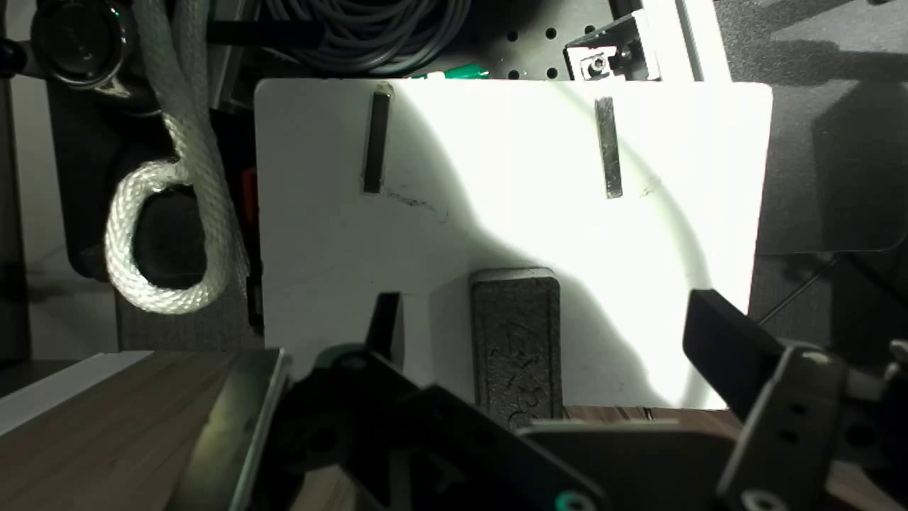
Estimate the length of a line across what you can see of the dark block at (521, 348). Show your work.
Physical size ~ 5.0 cm
Opposite edges: (472, 350), (560, 347)
Size in the image = sqrt((560 - 472)**2 + (350 - 347)**2) = 88 px
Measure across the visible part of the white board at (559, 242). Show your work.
Physical size ~ 29.9 cm
Opposite edges: (260, 237), (756, 246)
Size in the image = sqrt((756 - 260)**2 + (246 - 237)**2) = 496 px
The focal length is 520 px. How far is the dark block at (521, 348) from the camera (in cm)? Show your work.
Depth = focal length * physical size / size in the image = 520 * 5.0 / 88 = 29.5 cm
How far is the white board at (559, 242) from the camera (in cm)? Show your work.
Depth = focal length * physical size / size in the image = 520 * 29.9 / 496 = 31.3 cm
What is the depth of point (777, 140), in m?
0.341
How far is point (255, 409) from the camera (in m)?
0.097
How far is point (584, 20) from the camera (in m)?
0.339
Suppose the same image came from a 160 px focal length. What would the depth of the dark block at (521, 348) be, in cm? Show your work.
Depth = focal length * physical size / size in the image = 160 * 5.0 / 88 = 9.1 cm
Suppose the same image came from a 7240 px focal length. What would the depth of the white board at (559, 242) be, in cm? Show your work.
Depth = focal length * physical size / size in the image = 7240 * 29.9 / 496 = 436.4 cm
